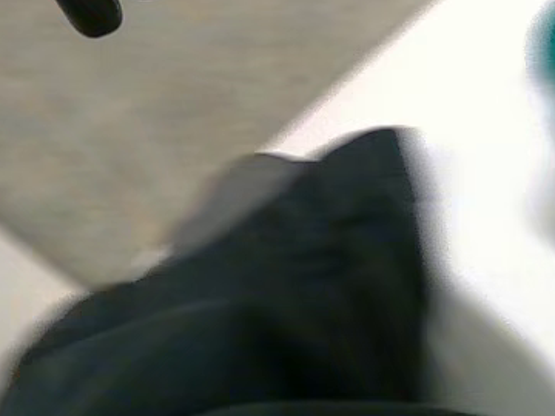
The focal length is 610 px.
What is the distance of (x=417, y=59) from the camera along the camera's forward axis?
51.3 centimetres

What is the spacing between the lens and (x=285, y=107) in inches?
23.01

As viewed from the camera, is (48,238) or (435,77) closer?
(435,77)

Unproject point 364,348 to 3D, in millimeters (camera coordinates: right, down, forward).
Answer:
(40, 64, 279)

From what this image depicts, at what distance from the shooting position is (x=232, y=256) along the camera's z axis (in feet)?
1.155

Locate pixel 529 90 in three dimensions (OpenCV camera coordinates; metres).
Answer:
(0.164, -0.077, 0.377)

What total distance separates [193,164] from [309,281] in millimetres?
290

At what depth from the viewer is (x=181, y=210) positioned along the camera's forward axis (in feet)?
1.991

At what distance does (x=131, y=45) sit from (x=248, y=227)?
254 millimetres

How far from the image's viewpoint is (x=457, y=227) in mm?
317

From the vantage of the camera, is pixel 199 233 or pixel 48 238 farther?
pixel 48 238

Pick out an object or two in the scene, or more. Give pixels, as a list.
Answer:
- dark cloth (269,384)

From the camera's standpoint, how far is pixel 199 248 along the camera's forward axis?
1.198ft

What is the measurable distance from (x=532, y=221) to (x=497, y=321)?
5.9cm

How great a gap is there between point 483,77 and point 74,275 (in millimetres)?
426

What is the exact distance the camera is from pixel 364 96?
53.0cm

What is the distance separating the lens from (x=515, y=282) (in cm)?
27.1

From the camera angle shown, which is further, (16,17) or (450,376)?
(16,17)
